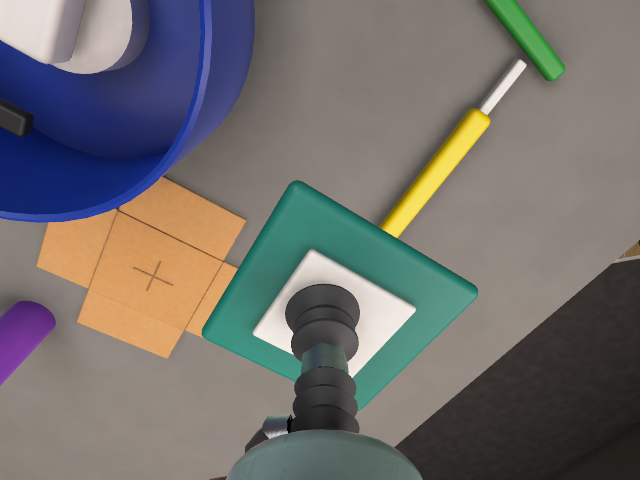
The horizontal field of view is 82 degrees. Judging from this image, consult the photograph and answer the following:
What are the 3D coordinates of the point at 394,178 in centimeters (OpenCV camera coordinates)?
(6.2, -5.1, 30.8)

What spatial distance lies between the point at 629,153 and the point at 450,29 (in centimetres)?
17.8

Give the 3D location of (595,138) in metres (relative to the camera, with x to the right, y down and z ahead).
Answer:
(0.215, -0.079, 0.289)

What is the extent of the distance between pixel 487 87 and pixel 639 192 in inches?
6.52

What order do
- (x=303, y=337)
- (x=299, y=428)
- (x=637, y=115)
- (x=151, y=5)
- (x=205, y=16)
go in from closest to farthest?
(x=299, y=428)
(x=303, y=337)
(x=205, y=16)
(x=151, y=5)
(x=637, y=115)

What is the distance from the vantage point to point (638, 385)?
58.87 inches

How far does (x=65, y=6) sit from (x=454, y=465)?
213.8 cm

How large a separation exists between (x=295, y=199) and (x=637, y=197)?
0.345m

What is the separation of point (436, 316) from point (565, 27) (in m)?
0.252

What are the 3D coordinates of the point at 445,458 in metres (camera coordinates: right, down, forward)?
(0.593, 1.033, 1.754)

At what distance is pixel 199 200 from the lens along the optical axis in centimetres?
31.7

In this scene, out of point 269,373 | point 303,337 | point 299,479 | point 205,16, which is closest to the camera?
point 299,479

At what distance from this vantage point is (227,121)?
0.288 meters

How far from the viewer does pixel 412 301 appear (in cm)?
11.9

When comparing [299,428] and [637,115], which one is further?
[637,115]

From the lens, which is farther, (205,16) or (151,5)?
(151,5)

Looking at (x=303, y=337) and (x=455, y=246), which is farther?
(x=455, y=246)

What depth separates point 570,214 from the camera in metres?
0.321

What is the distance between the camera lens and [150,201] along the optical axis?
0.318 meters

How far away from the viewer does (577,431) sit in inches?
64.65

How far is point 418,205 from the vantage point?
0.304 metres

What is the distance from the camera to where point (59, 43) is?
0.677 ft

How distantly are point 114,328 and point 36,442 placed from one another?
0.851 ft
